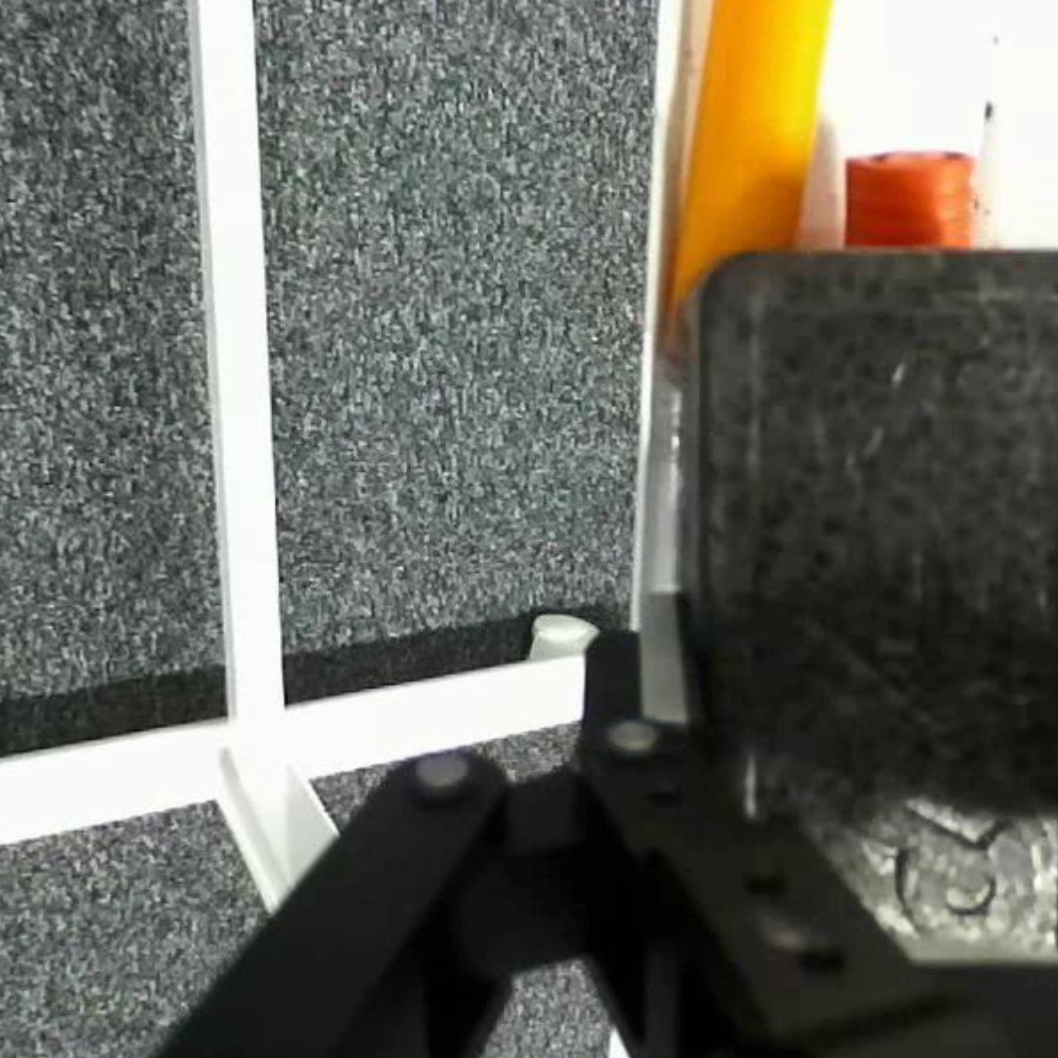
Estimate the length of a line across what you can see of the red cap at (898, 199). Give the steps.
Actual size ≈ 1.9 cm
Edges: (844, 199), (977, 199)
Apparent size = 977 − 844 = 133 px
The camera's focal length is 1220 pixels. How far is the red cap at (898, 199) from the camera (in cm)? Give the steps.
Distance = focal length × actual size ÷ apparent size = 1220 × 1.9 ÷ 133 = 17.4 cm
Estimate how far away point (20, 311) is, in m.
0.825
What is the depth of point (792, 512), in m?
0.142
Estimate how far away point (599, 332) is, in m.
1.054
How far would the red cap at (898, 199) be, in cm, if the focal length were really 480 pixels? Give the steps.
Distance = focal length × actual size ÷ apparent size = 480 × 1.9 ÷ 133 = 6.9 cm
